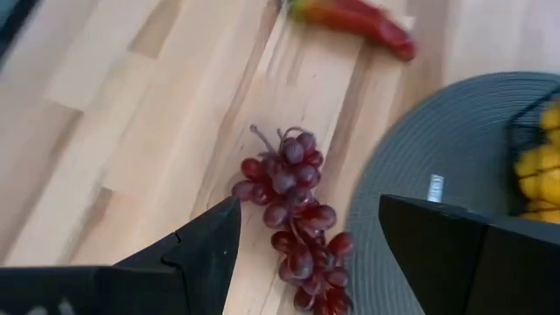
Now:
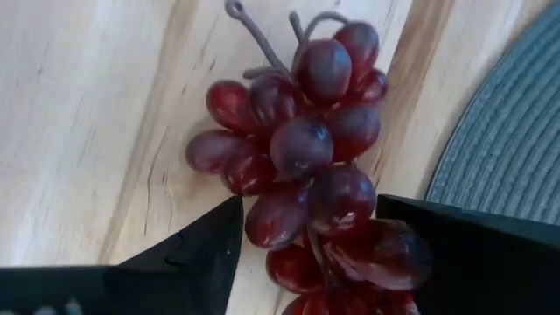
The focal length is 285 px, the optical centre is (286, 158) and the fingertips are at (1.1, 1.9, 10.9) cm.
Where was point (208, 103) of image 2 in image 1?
[241, 168]
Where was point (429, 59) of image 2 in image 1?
[347, 145]
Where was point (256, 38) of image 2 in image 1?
[263, 139]
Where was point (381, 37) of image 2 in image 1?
[321, 137]
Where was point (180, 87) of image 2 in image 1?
[226, 158]
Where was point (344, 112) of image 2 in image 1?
[301, 168]
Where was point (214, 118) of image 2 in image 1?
[244, 175]
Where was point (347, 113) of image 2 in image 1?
[303, 169]
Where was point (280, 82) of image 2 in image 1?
[274, 158]
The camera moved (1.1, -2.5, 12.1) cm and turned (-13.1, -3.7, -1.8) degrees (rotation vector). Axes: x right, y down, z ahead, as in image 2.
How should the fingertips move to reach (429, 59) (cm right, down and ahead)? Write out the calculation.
In image 1: (347, 145)
Lens distortion: small
Without the rotation = (347, 145) rotated by (13.1, 3.7, 1.8) degrees = (371, 79)
Shift in x = 371 - 429 = -58 px
Pixels from centre = 371 - 286 = 85 px
Depth = (focal length * move right - pixels from centre * move ahead) / shift = (285 * 1.1 - 85 * 12.1) / (-58) = (313.5 - 1028.5) / (-58) = -715 / (-58) = 12.3 cm
Right of the camera = (x - centre x) * depth / focal length = (429 - 286) * 12.3 / 285 = 6.2 cm
Down from the camera = (y - centre y) * depth / focal length = (59 - 158) * 12.3 / 285 = -4.3 cm
From the fingertips = (right, down, depth) - fingertips = (6.2, -4.3, 12.3) - (1.1, 1.9, 10.9) = (5.1, -6.2, 1.4) cm
Between the fingers? no
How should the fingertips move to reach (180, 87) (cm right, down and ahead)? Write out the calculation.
In image 1: (226, 158)
Lens distortion: small
Without the rotation = (226, 158) rotated by (13.1, 3.7, 1.8) degrees = (245, 90)
Shift in x = 245 - 180 = 65 px
Pixels from centre = 245 - 286 = -41 px
Depth = (focal length * move right - pixels from centre * move ahead) / shift = (285 * 1.1 - (-41) * 12.1) / 65 = (313.5 - (-496.1)) / 65 = 809.6 / 65 = 12.5 cm
Right of the camera = (x - centre x) * depth / focal length = (180 - 286) * 12.5 / 285 = -4.6 cm
Down from the camera = (y - centre y) * depth / focal length = (87 - 158) * 12.5 / 285 = -3.1 cm
From the fingertips = (right, down, depth) - fingertips = (-4.6, -3.1, 12.5) - (1.1, 1.9, 10.9) = (-5.7, -5.0, 1.6) cm
Between the fingers? no
